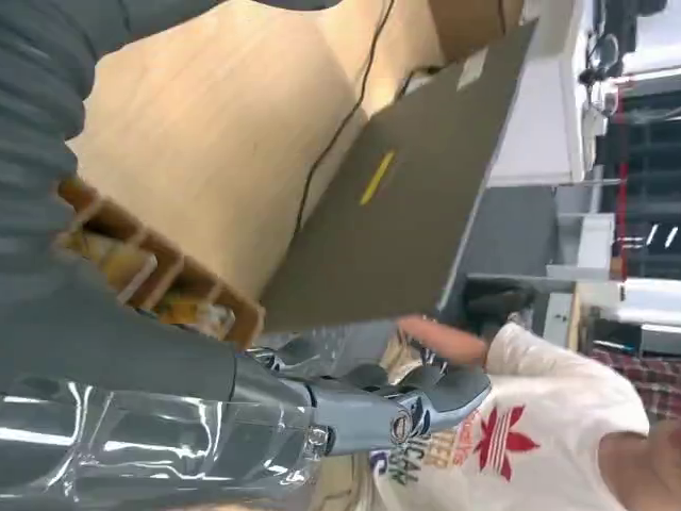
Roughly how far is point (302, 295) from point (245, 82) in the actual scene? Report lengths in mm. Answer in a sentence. The 3D distance between point (302, 295) and point (245, 82) comes to 220 mm.
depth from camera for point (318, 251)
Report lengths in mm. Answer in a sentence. From the viewpoint of this photo, point (318, 251) is 458 mm away.
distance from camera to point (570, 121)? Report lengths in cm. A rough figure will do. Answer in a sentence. The depth of point (570, 121) is 63 cm.
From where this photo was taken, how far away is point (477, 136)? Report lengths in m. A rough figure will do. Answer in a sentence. The estimated depth of point (477, 136) from the camera is 0.37 m.
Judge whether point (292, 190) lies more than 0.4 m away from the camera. Yes.
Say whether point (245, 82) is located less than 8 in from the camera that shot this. No.
